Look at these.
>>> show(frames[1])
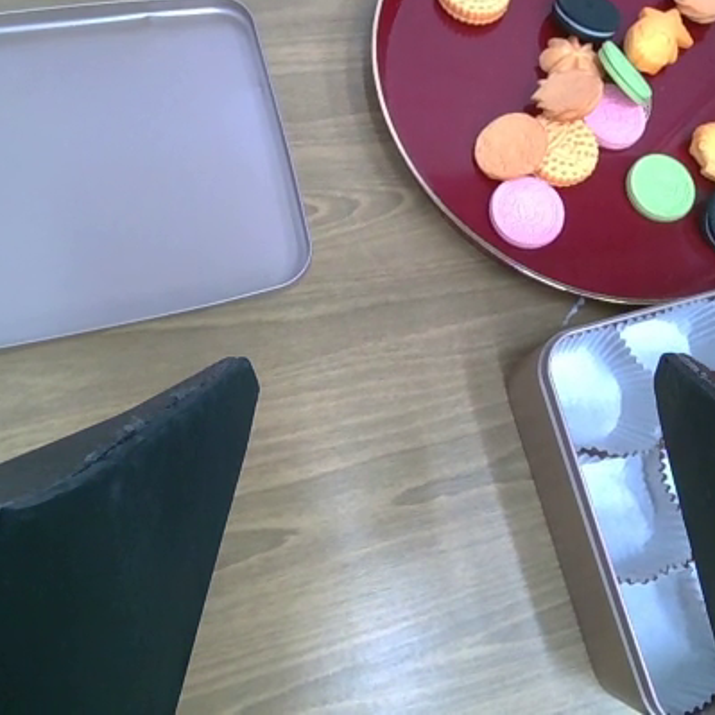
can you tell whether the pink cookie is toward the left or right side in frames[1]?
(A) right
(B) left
A
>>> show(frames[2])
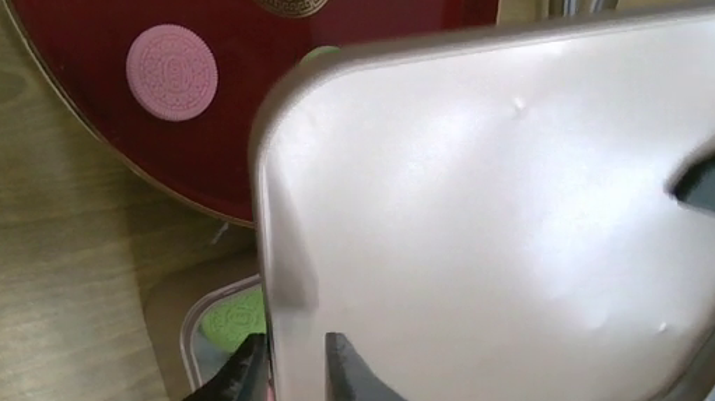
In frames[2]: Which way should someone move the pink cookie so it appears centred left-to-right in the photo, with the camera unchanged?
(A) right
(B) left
A
